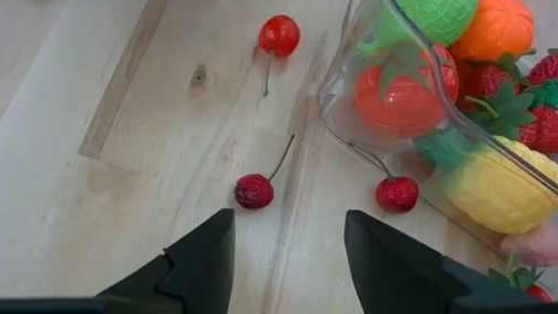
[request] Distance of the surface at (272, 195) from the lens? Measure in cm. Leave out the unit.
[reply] 19.7
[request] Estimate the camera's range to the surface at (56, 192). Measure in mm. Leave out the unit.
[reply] 181
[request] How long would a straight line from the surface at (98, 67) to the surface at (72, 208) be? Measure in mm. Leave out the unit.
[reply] 84
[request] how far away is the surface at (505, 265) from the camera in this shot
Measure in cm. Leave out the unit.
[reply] 22.8
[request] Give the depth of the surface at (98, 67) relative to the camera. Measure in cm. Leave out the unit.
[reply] 20.6
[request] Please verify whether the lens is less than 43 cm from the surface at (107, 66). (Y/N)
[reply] Y
